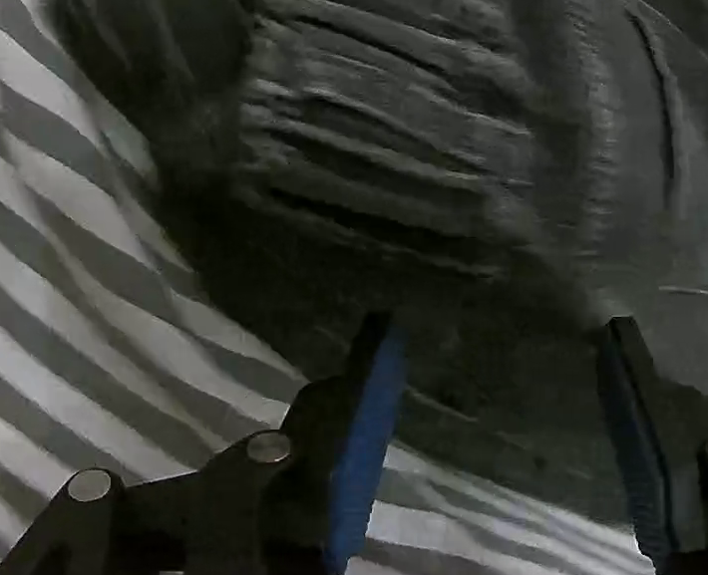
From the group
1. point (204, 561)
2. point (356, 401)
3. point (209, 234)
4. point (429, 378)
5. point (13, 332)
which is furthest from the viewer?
point (429, 378)

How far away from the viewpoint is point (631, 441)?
8.1 cm

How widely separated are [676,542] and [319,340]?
10.8cm

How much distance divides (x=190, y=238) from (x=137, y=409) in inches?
1.64

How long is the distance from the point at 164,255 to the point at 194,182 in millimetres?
18

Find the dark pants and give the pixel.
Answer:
[455,56]

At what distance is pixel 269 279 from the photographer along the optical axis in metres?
0.151

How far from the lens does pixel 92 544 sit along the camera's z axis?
65mm

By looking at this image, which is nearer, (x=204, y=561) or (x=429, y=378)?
(x=204, y=561)

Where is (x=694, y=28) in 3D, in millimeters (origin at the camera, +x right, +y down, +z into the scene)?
(144, -109, 216)

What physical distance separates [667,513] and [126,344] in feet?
0.369

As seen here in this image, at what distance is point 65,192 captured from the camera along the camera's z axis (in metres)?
0.125

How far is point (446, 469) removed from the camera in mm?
181

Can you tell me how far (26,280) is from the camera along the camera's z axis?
123mm

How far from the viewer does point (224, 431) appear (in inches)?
5.59

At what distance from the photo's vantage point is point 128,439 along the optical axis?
0.429 ft

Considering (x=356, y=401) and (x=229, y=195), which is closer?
(x=356, y=401)

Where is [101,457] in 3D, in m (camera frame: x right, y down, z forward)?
(-0.058, 0.040, 0.127)
